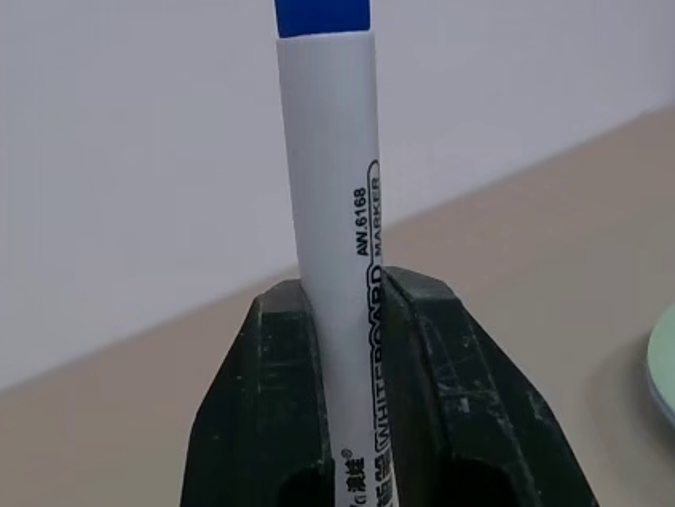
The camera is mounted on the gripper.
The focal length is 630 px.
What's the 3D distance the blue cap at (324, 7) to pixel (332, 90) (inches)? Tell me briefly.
Straight line: 0.4 in.
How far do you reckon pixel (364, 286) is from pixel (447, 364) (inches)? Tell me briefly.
Somewhere around 1.0 in.
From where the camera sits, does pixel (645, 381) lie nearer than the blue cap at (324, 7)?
No
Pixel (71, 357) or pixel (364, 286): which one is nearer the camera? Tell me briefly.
Pixel (364, 286) is nearer the lens.
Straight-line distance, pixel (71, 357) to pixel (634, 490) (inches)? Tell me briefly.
Just about 18.4 in.
